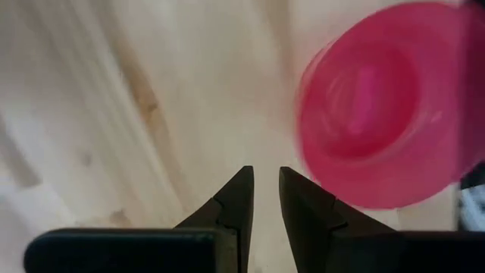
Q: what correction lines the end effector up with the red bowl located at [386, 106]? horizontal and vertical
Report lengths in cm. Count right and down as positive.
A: +9.6, -1.6
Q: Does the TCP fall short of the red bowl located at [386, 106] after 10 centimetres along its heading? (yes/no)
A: No
